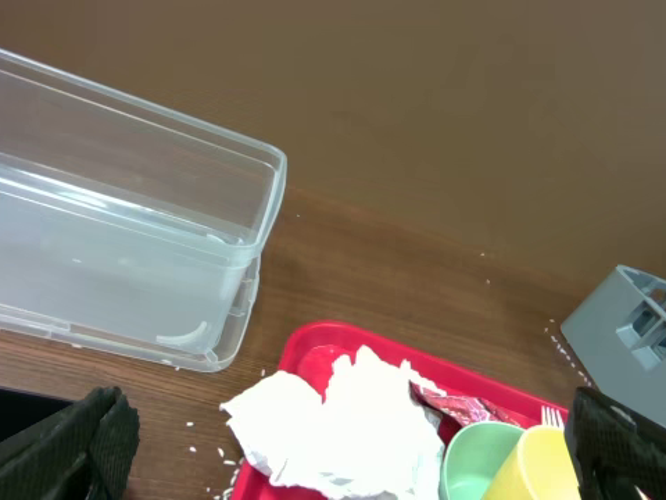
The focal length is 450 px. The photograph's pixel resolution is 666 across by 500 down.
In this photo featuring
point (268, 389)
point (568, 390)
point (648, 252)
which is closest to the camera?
point (268, 389)

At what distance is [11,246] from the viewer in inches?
10.34

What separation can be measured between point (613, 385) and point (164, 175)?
493mm

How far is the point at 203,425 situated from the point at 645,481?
25.1 centimetres

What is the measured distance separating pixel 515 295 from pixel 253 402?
413mm

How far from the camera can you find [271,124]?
1.895 feet

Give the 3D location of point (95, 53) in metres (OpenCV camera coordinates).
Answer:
(-0.278, -0.230, 0.536)

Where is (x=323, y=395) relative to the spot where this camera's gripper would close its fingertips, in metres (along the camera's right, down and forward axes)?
(-0.009, 0.070, 0.228)

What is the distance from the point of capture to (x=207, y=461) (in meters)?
0.26

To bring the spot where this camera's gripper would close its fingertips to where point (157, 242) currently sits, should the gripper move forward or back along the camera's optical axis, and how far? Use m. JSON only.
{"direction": "forward", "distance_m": 0.162}

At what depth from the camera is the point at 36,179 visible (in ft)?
1.36

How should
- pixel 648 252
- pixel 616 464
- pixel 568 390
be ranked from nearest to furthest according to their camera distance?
pixel 616 464
pixel 568 390
pixel 648 252

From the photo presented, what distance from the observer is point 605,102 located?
55.7cm

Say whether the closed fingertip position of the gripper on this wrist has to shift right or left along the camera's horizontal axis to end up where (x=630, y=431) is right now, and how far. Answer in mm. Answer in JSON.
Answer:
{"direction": "right", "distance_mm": 46}

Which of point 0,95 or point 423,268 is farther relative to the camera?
point 423,268

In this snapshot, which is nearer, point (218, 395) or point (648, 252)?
point (218, 395)

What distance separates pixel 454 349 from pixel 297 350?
171 millimetres

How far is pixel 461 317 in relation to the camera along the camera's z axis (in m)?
0.48

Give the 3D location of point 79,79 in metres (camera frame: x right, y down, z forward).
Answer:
(-0.214, -0.144, 0.388)

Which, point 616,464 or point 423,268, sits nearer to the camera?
point 616,464

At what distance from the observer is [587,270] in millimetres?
687

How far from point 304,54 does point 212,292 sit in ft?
1.18

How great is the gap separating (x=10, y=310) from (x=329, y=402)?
212 mm

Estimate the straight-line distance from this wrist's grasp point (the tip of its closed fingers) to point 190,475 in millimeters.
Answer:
193

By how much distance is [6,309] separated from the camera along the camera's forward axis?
28.6 centimetres

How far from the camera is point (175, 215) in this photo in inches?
17.52

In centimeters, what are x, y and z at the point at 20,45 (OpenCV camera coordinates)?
(-36.1, -23.6, 53.2)
